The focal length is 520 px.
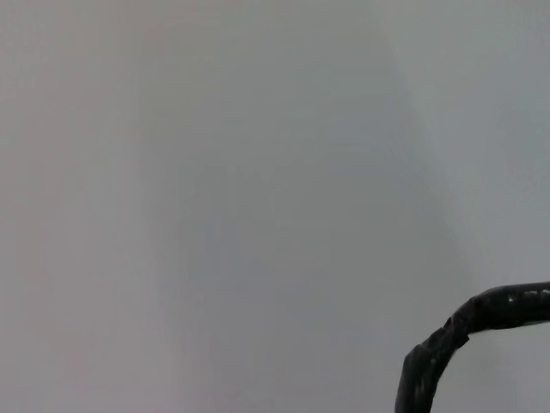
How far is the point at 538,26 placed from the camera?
1.728ft

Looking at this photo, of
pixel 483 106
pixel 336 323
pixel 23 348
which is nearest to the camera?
pixel 23 348

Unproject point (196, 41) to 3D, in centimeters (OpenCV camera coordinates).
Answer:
(-5.5, -12.6, 39.8)

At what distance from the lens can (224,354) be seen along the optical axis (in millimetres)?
359

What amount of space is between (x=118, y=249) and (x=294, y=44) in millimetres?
217

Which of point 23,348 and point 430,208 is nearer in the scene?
point 23,348

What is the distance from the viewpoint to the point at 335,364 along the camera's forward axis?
383 millimetres

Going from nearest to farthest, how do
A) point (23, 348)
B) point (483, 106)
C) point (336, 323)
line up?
point (23, 348), point (336, 323), point (483, 106)

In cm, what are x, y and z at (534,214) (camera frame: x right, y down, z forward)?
(24.2, 0.5, 48.1)

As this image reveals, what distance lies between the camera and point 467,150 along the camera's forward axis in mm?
469

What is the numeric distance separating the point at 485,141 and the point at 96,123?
1.100ft

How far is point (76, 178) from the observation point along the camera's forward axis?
34.2 cm

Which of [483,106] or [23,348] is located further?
[483,106]

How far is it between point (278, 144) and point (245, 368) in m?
0.166

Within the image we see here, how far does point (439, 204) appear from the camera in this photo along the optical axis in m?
0.448

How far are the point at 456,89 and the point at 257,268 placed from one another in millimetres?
254

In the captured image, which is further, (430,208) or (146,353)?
(430,208)

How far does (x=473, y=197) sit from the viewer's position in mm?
461

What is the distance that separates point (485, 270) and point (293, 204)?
18.3 centimetres

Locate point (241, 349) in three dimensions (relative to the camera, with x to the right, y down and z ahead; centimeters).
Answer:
(-1.9, 9.7, 36.3)

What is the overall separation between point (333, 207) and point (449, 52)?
7.74 inches

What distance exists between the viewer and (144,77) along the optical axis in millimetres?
377

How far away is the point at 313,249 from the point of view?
0.396 meters
